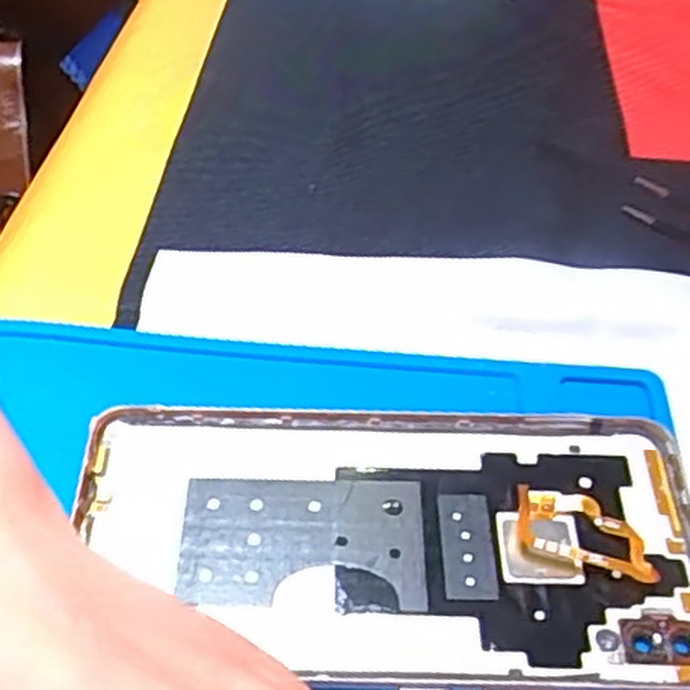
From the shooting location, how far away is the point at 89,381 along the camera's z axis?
26.2 centimetres

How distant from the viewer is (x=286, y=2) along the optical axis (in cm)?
42.8

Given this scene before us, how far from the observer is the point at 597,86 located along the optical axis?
366 mm

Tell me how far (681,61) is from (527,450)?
0.240 m

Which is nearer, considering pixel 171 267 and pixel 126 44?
pixel 171 267

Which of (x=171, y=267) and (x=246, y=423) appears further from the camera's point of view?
(x=171, y=267)

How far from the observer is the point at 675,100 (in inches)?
14.49

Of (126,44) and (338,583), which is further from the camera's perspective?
(126,44)

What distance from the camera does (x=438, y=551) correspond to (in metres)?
0.213

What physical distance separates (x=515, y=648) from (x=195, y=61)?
288 mm

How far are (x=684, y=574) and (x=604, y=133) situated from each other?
193 millimetres

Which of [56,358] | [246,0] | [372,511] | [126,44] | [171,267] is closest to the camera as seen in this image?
[372,511]

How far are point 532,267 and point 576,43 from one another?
15.3 cm

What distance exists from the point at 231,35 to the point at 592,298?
0.206 m

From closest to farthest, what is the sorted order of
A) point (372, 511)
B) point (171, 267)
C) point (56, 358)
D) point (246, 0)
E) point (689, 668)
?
point (689, 668) → point (372, 511) → point (56, 358) → point (171, 267) → point (246, 0)

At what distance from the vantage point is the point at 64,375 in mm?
262

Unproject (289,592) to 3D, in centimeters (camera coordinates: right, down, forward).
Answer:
(-1.3, 5.8, 20.3)

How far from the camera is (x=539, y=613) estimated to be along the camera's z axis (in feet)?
0.668

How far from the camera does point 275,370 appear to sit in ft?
0.853

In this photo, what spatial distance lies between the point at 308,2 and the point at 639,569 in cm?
32.1

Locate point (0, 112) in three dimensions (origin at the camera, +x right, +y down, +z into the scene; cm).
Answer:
(-27.1, -18.3, 68.9)

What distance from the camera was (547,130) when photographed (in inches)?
13.73

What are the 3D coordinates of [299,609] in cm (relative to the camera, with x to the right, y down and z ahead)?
(-1.0, 6.1, 20.0)
